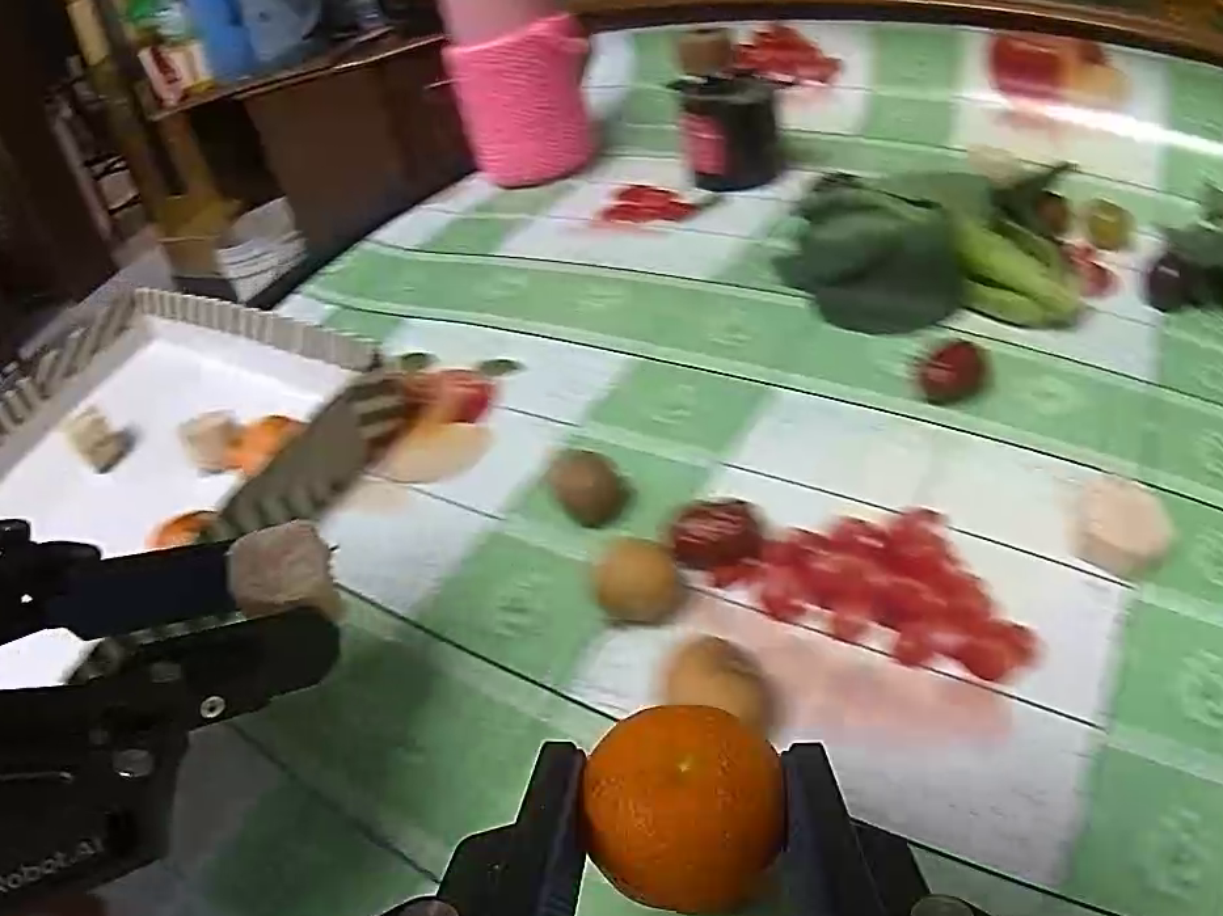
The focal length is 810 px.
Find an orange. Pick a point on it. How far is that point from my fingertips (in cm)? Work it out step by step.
Where the fingertips would meet: at (684, 782), depth ≈ 12.9 cm
Orange: at (680, 789), depth ≈ 10.3 cm
Ahead = object depth - fingertip depth = 10.3 - 12.9 = -2.6 cm
Right of the fingertips ≈ -0.1 cm
Down from the fingertips ≈ -0.6 cm
Straight-line distance = √(ahead² + right² + down²) = √((-2.6)² + (-0.1)² + (-0.6)²) = 2.7 cm
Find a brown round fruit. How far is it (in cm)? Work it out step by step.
Location: (637, 582)
Edges: (594, 581), (680, 581)
Apparent size = 680 - 594 = 86 px
True size ≈ 2.3 cm
Depth = focal length · true size / apparent size = 810 · 2.3 / 86 = 21.7 cm
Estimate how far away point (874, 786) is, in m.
0.18
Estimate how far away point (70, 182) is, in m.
2.58
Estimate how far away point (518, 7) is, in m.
0.38
